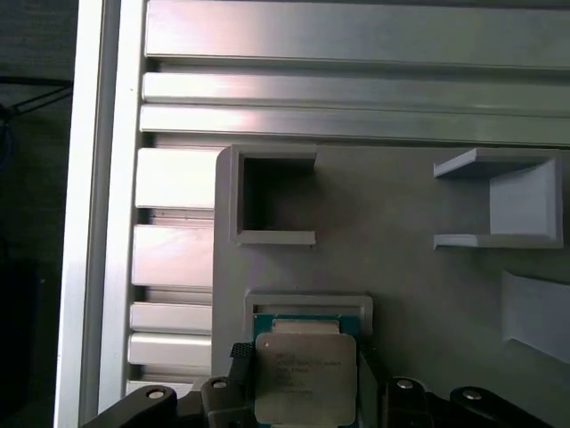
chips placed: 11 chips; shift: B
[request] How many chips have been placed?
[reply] 11 chips
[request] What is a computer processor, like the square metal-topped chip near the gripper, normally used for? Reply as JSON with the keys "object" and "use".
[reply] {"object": "computer processor", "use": "running a computer's instructions and calculations"}
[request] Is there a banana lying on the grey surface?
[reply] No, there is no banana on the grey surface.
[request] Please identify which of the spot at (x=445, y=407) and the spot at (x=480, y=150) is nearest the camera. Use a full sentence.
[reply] Between the spot at (x=445, y=407) and the spot at (x=480, y=150), the one closer to the camera is the spot at (x=445, y=407).
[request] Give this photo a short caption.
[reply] Robot gripper at a processor chip on a grey fixture
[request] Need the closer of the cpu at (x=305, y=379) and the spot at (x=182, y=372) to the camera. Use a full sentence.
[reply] In the comparison between the cpu at (x=305, y=379) and the spot at (x=182, y=372), the closer to the camera is the cpu at (x=305, y=379).
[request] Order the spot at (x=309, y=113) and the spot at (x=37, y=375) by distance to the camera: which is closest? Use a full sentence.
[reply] Between the spot at (x=37, y=375) and the spot at (x=309, y=113), the nearer to the camera turns out to be the spot at (x=309, y=113).
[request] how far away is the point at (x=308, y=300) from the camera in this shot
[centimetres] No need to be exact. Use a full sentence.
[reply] The distance between the lens and the point at (x=308, y=300) is 16 centimeters.
